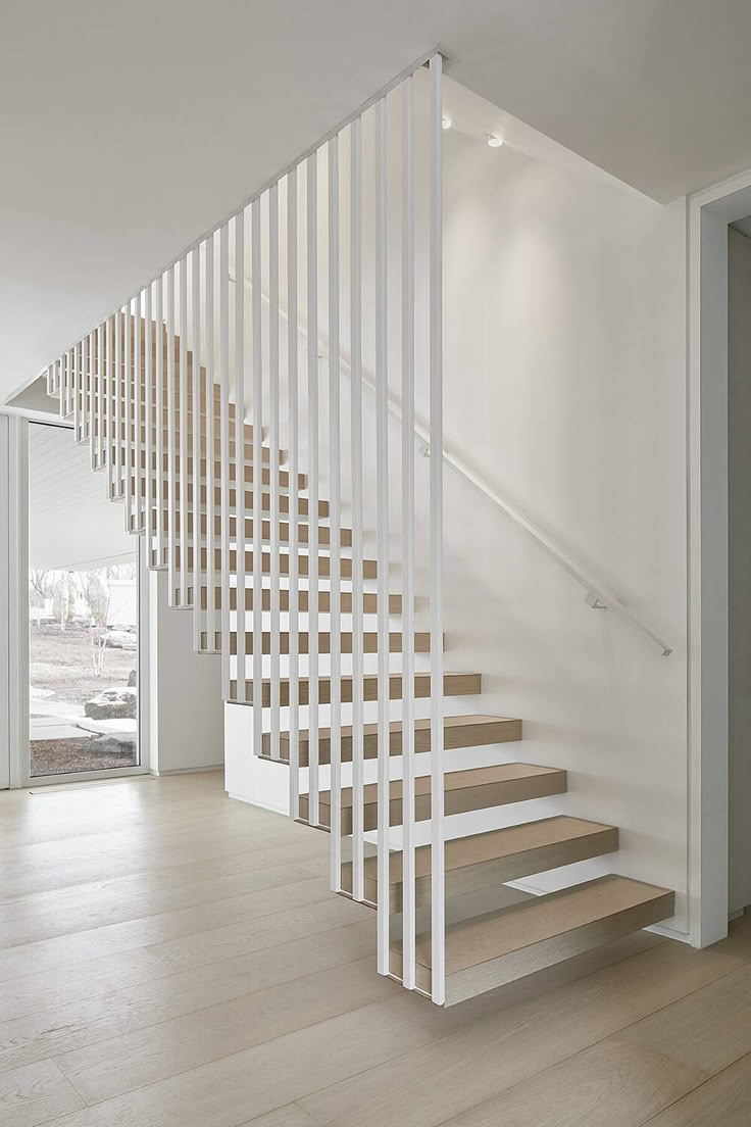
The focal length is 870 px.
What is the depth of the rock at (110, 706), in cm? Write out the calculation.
Opposite edges: (83, 706), (137, 704)
Physical span ≈ 38.3 cm
Apparent span = √((137 - 83)² + (706 - 704)²) = 54 px
Distance from the camera = focal length × physical span / apparent span = 870 × 38.3 / 54 = 617.1 cm
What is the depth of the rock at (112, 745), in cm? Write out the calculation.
Opposite edges: (88, 742), (136, 747)
Physical span ≈ 34.7 cm
Apparent span = √((136 - 88)² + (747 - 742)²) = 48 px
Distance from the camera = focal length × physical span / apparent span = 870 × 34.7 / 48 = 628.9 cm
